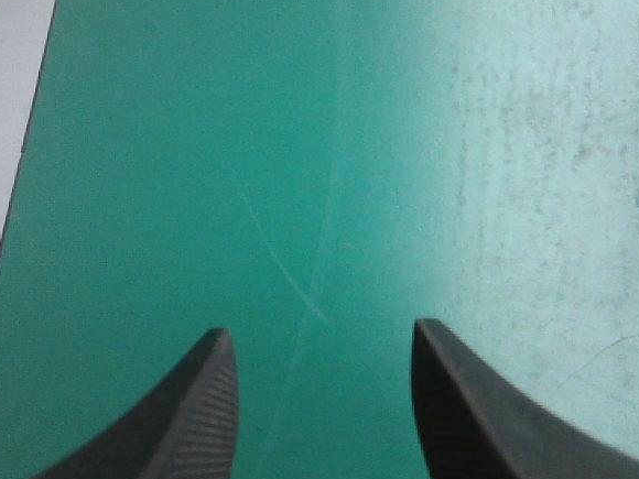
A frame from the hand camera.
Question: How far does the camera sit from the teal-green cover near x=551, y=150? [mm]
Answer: 273 mm.

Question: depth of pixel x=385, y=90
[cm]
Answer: 29.8 cm.

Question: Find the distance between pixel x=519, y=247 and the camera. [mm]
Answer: 266 mm.

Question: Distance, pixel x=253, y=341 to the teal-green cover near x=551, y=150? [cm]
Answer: 17.9 cm.

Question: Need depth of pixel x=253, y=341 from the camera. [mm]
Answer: 283 mm.

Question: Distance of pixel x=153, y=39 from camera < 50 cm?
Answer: Yes.

